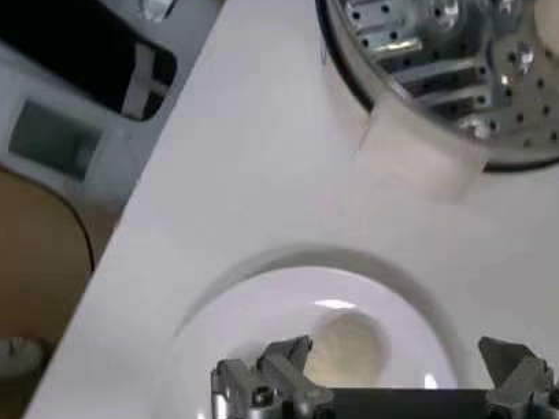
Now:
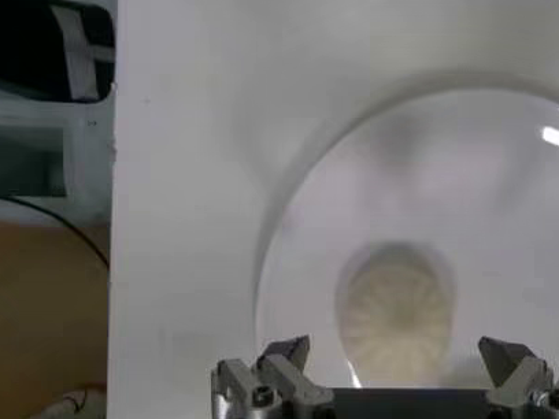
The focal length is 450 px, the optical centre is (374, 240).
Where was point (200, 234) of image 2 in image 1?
[158, 287]
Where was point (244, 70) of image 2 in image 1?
[230, 191]
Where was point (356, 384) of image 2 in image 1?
out of view
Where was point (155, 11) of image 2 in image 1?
[188, 135]
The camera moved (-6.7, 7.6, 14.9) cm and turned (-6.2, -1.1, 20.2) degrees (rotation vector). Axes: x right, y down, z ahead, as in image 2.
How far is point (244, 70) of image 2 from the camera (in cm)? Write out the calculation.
Match in image 1: (230, 191)
Lens distortion: small
With the camera's turn undone = (230, 191) rotated by (6.2, 1.1, -20.2) degrees = (221, 194)
Parallax in y = 194 − 70 = 124 px
Pixels from centre = 194 − 240 = -46 px
Depth = (focal length × move down − pixels from centre × move ahead) / parallax = (450 × 7.6 − (-46) × 14.9) / 124 = (3420 − (-685.4)) / 124 = 4105.4 / 124 = 33.1 cm
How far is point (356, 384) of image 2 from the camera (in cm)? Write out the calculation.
Match in image 1: out of view, so can't triangulate
Depth ≈ 32.5 cm
